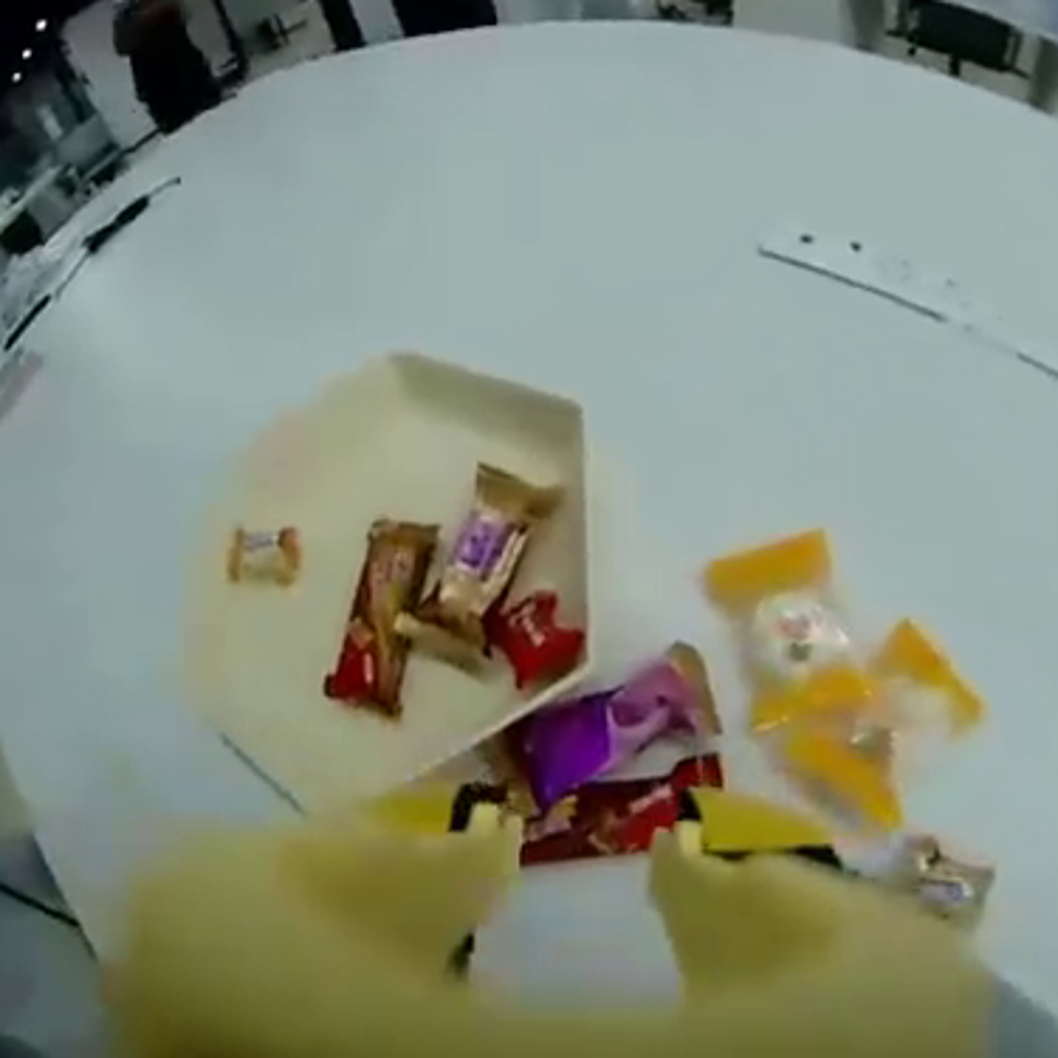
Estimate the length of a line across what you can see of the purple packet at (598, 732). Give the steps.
True size: about 7.1 cm
Edges: (522, 767), (707, 684)
Apparent size = sqrt((707 - 522)^2 + (767 - 684)^2) = 203 px
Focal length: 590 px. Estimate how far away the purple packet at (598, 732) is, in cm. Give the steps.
Distance = focal length * true size / apparent size = 590 * 7.1 / 203 = 20.6 cm
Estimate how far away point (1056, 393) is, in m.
0.249
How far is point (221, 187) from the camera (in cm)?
61.2
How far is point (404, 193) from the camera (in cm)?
45.1
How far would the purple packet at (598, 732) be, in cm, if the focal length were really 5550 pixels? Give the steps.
Distance = focal length * true size / apparent size = 5550 * 7.1 / 203 = 194.1 cm
